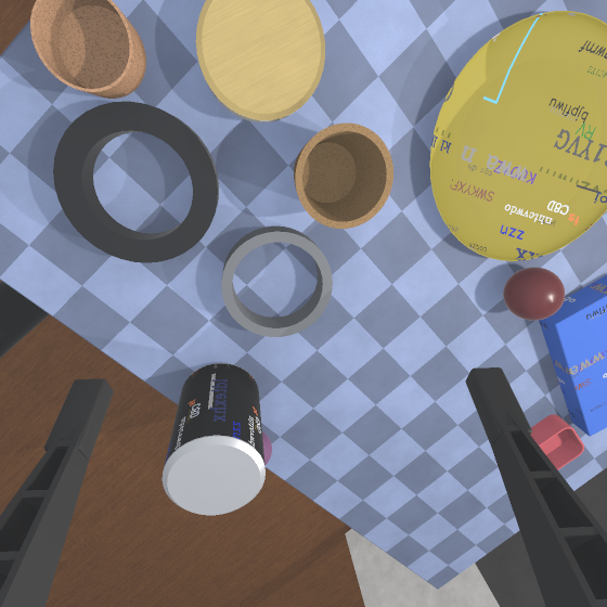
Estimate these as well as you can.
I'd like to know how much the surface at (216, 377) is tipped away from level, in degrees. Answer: 90°
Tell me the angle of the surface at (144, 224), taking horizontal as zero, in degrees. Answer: 0°
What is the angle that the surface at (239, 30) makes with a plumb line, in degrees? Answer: 90°
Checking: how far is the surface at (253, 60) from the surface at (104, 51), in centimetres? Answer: 10 cm
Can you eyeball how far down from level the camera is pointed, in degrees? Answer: 67°
